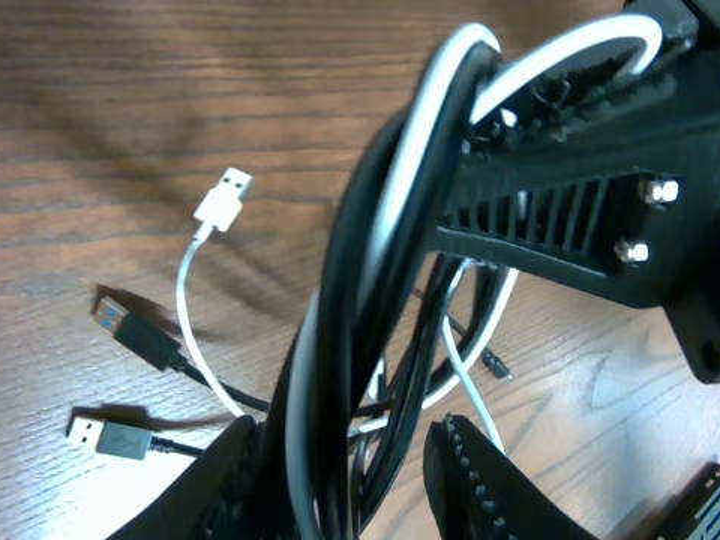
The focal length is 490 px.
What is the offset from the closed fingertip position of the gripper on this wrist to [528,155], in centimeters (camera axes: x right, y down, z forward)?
(3.7, -5.8, 0.6)

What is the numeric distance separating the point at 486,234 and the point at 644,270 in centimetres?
3.9

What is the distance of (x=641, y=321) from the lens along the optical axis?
1.559 feet

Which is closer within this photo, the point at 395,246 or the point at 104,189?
the point at 395,246

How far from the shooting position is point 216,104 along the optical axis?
0.243m

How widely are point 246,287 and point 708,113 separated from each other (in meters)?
0.210

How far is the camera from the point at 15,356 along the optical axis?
0.199 m

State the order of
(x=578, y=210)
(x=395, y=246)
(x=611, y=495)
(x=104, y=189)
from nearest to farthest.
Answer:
(x=395, y=246)
(x=578, y=210)
(x=104, y=189)
(x=611, y=495)

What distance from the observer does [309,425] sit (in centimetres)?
8.3

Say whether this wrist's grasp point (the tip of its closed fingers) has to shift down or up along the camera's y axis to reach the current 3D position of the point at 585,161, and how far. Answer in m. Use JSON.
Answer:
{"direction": "up", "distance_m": 0.055}

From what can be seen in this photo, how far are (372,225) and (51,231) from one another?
181mm

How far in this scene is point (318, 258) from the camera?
27.7cm

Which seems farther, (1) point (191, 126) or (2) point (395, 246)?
(1) point (191, 126)

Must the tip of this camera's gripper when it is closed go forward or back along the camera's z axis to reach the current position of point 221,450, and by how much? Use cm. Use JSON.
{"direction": "back", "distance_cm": 1.9}

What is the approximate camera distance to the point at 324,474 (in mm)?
84

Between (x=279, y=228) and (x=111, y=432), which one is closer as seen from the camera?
(x=111, y=432)

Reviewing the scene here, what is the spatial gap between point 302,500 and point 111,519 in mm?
188

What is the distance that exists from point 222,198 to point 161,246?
3.8 cm

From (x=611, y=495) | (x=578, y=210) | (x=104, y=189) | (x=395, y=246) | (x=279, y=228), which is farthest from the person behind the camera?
(x=611, y=495)

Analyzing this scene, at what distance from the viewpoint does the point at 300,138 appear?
26.9cm

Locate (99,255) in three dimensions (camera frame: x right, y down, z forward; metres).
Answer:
(-0.116, -0.006, 0.215)

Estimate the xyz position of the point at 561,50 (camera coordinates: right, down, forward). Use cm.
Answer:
(4.1, -4.5, 9.9)

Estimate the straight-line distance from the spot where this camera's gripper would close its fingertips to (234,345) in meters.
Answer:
0.168

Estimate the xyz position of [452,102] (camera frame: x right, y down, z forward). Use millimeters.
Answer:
(16, -30, 87)

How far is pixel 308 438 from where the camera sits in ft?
0.273

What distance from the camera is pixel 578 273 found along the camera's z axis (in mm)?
122

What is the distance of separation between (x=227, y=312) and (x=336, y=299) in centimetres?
17.8
